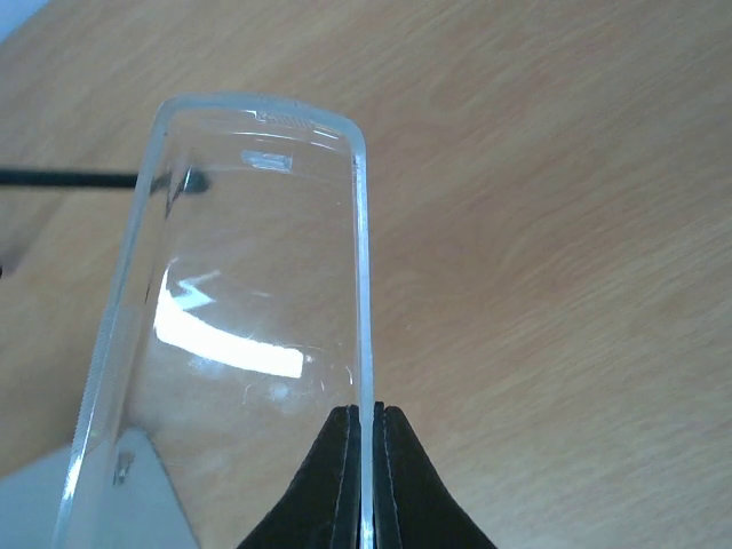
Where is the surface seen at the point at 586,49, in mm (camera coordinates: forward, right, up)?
(282, 141, 140)

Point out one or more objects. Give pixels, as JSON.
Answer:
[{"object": "clear pouch", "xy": [251, 286]}]

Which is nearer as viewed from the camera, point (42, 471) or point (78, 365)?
point (42, 471)

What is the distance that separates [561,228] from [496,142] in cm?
6.9

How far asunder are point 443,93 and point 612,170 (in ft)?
0.395

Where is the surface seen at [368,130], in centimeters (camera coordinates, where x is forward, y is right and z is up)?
(32.1, 0.4, 10.0)

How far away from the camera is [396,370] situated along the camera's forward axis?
28.1 cm

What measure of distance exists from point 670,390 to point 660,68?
7.36 inches

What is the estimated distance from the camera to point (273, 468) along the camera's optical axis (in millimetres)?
297

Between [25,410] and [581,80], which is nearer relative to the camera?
[581,80]

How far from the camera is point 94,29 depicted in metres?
0.445

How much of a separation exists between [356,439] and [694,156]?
271 millimetres

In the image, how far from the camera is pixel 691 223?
244 millimetres

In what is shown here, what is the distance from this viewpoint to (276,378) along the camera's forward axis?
312 mm

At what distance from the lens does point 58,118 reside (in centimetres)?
43.7

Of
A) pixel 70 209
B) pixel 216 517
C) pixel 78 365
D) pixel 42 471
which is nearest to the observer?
pixel 42 471

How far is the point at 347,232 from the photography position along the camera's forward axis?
1.028 feet

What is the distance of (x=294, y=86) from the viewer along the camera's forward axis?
350 mm
